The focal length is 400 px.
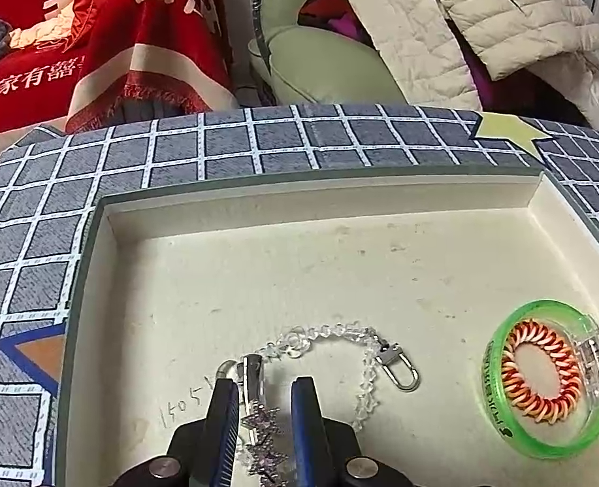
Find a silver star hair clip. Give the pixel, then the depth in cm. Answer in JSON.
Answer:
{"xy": [262, 448], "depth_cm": 13.4}

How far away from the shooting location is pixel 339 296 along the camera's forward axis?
0.198m

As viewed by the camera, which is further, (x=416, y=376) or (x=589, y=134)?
(x=589, y=134)

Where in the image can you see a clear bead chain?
(349, 332)

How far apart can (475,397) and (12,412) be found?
0.707ft

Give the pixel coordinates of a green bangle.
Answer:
(550, 383)

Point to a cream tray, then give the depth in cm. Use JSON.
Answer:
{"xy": [328, 206], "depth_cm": 23.3}

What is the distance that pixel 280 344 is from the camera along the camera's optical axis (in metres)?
0.176

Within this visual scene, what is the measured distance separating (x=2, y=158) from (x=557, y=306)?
423 mm

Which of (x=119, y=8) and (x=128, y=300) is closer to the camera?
(x=128, y=300)

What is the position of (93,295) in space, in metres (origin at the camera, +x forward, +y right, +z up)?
(0.166, -0.094, -0.022)

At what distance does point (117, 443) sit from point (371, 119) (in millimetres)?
305

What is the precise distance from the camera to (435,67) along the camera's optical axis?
1.785 feet

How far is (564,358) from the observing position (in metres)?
0.168

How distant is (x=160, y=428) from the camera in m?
0.144

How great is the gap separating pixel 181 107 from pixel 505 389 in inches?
31.07

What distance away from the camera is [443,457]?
0.142m

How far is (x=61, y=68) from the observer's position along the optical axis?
28.07 inches

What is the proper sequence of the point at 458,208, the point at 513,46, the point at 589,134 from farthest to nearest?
the point at 513,46
the point at 589,134
the point at 458,208

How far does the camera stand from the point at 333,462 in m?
0.078

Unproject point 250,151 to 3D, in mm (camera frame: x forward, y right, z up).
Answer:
(291, -35, 68)
